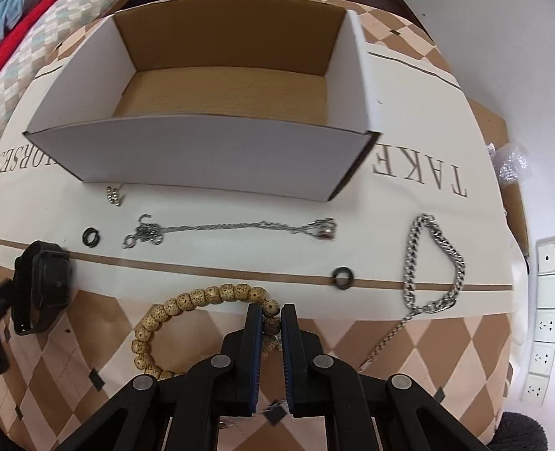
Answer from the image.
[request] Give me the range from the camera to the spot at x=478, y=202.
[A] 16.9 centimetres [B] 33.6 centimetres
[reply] A
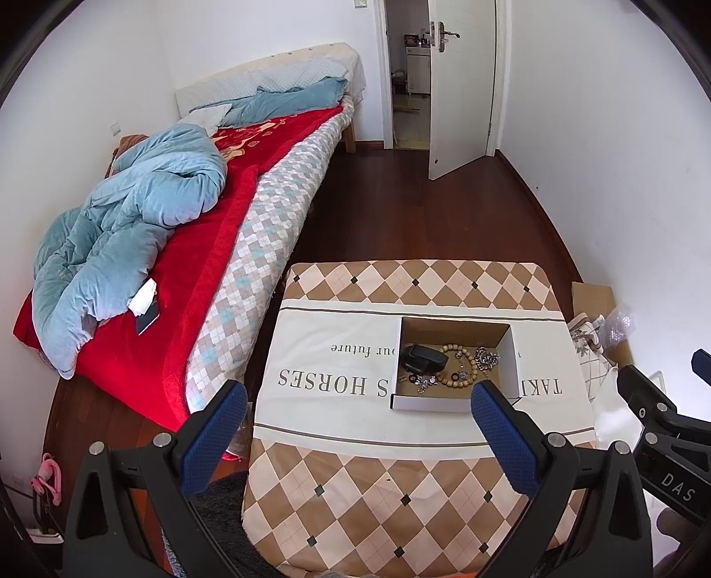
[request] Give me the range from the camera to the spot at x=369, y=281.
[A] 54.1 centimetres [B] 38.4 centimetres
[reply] A
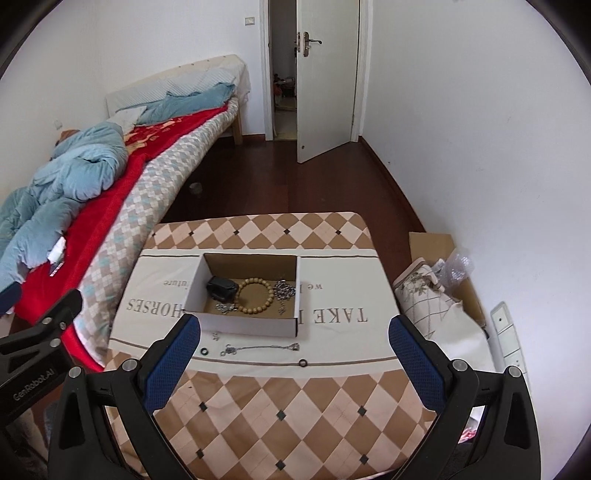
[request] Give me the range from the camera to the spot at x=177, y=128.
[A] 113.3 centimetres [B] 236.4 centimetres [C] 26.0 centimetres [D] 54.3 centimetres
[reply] A
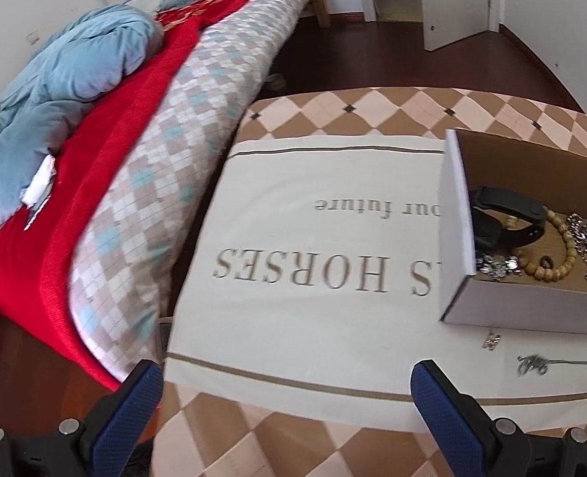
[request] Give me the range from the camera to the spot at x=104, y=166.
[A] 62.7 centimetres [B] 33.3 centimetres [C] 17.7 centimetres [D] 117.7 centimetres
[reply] B
